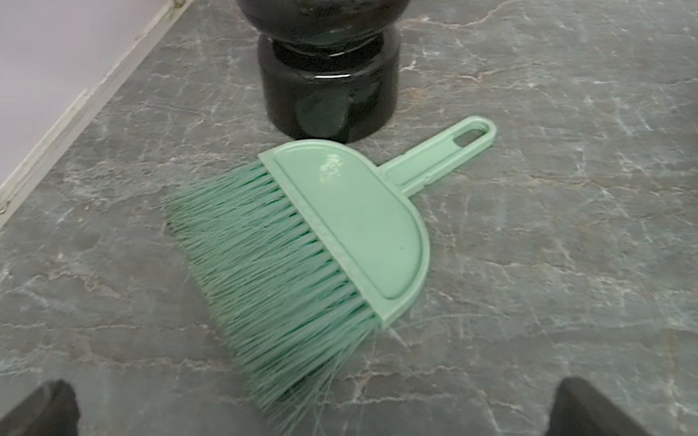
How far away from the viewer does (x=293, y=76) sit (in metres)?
0.277

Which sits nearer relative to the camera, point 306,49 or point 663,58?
point 306,49

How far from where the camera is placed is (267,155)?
0.293 meters

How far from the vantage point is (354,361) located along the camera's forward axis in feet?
0.751

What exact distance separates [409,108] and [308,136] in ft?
0.243

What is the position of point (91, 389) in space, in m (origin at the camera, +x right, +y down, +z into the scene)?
(-0.115, 0.070, 0.220)

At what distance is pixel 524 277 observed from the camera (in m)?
0.253

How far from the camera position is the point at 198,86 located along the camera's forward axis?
1.138 ft

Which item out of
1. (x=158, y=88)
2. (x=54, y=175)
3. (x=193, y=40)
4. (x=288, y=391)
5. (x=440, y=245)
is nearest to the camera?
(x=288, y=391)

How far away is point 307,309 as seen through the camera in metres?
0.240

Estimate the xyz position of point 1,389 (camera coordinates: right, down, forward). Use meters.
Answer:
(-0.157, 0.072, 0.219)

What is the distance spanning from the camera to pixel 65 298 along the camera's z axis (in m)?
0.244

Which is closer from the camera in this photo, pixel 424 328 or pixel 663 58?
pixel 424 328

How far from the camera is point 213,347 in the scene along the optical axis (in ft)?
0.758

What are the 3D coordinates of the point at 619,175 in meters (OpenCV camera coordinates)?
(0.151, -0.025, 0.290)

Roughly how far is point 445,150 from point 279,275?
12.5 centimetres

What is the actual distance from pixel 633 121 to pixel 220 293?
0.879 ft

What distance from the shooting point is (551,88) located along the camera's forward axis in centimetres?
33.8

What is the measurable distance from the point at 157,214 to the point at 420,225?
149mm

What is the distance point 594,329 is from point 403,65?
205 millimetres

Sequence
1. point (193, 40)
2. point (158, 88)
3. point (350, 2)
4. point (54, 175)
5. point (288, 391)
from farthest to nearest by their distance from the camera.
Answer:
point (193, 40)
point (158, 88)
point (54, 175)
point (350, 2)
point (288, 391)

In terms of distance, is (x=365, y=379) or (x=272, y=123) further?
(x=272, y=123)

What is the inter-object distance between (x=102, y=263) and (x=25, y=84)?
0.556 feet
